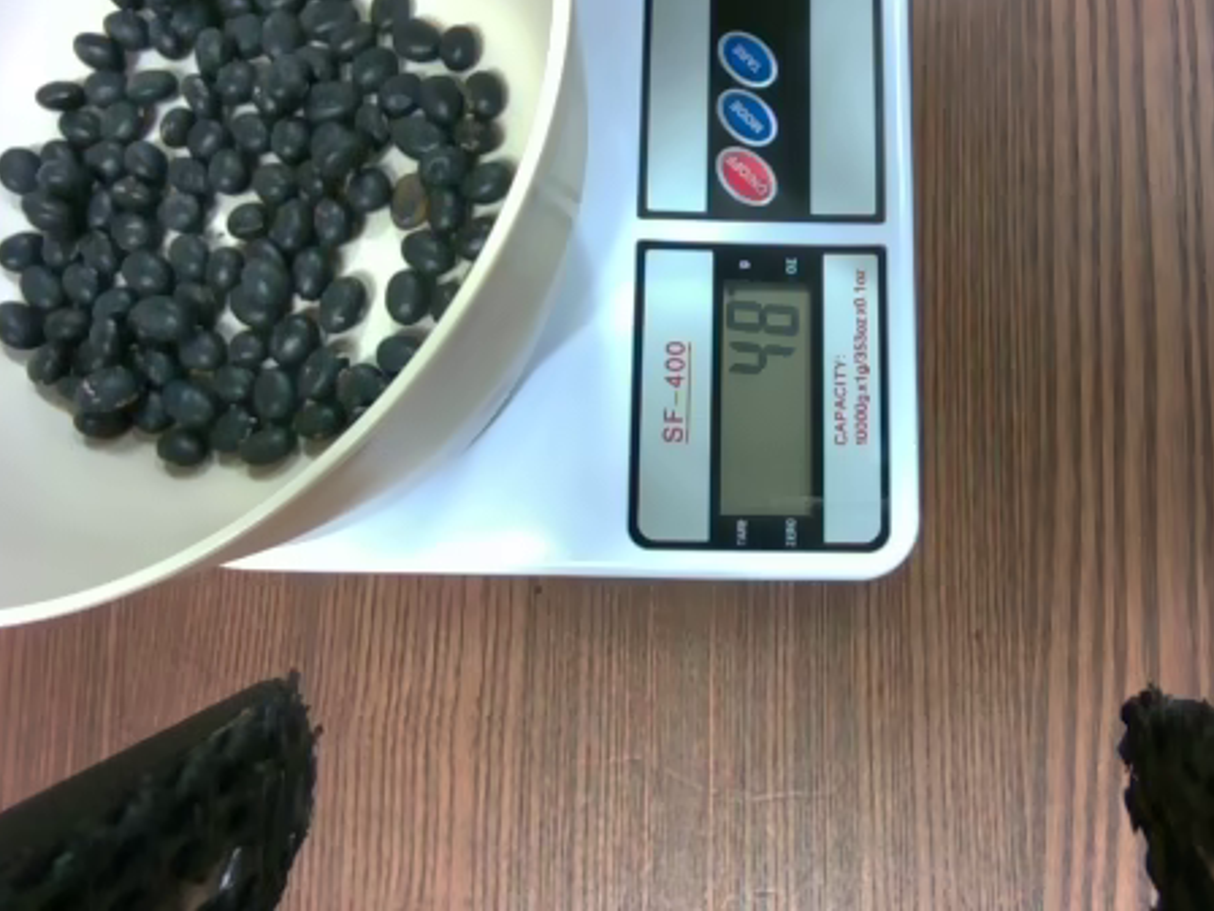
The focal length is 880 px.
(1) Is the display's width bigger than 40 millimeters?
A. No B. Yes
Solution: A
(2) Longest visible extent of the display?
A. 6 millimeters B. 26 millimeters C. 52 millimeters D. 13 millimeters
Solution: C
